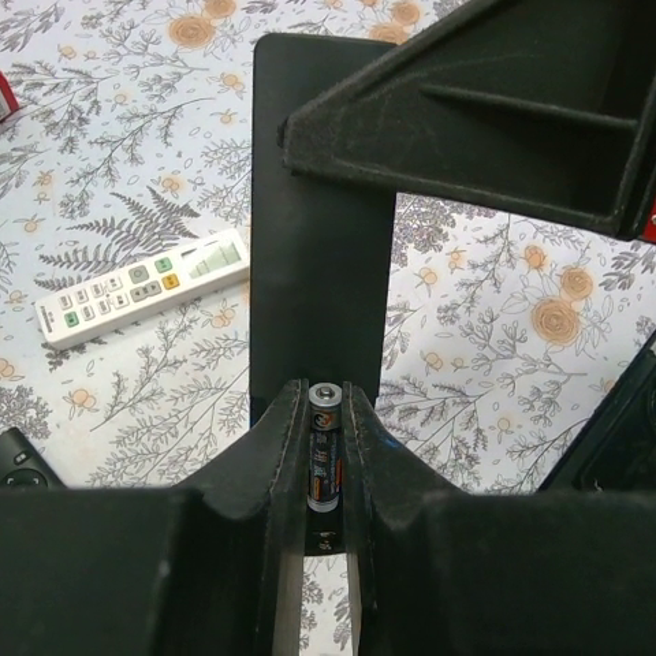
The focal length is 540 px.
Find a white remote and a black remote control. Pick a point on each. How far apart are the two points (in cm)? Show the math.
White remote: pixel (182, 274), depth ≈ 37.7 cm
Black remote control: pixel (8, 461), depth ≈ 32.8 cm
Gap across the image ≈ 15.3 cm
Depth gap = 37.7 - 32.8 = 4.9 cm
Distance = √(gap across the image² + depth gap²) = √(15.3² + 4.9²) = 16.1 cm
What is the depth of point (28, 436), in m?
0.347
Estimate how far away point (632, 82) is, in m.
0.120
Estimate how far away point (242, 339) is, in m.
0.385
